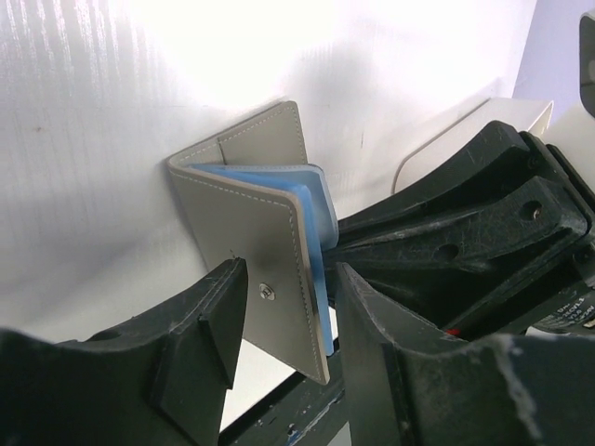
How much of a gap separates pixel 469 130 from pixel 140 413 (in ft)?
1.43

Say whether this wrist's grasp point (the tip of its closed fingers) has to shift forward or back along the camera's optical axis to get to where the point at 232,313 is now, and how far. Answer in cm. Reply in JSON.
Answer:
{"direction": "back", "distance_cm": 2.1}

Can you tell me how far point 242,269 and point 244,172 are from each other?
0.04 metres

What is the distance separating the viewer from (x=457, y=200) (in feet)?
0.54

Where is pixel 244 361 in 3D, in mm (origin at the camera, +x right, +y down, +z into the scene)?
(-38, 93, 249)

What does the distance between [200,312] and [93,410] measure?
0.135 feet

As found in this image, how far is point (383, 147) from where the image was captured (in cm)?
31.7

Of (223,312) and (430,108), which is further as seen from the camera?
(430,108)

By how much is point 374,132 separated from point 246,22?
15.4 centimetres

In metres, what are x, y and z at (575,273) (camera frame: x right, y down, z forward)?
(0.100, 0.017, 0.130)

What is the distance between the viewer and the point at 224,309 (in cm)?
11.4

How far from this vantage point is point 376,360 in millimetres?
73

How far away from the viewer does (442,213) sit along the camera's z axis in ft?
0.55

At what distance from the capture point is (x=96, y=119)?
0.13 m

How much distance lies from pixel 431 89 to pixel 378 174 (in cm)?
11.6

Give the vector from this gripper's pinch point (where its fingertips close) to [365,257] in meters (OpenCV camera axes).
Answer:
(0.034, -0.002, 0.016)

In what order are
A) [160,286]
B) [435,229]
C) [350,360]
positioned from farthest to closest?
[160,286] > [435,229] > [350,360]

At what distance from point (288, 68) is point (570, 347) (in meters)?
0.20

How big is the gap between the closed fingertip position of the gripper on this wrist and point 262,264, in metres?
0.01

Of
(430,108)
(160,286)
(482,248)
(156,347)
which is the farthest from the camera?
(430,108)

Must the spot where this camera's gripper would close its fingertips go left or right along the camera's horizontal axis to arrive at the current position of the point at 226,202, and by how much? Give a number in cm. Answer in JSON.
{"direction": "left", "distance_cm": 2.5}

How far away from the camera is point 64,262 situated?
0.14 meters

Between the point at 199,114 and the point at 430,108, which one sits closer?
the point at 199,114

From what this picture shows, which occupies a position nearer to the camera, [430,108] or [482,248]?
[482,248]

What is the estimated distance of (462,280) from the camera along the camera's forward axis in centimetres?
15.0

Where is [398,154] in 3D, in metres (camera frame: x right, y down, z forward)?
(0.094, -0.068, 0.345)

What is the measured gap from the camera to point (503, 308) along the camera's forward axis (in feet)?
0.49
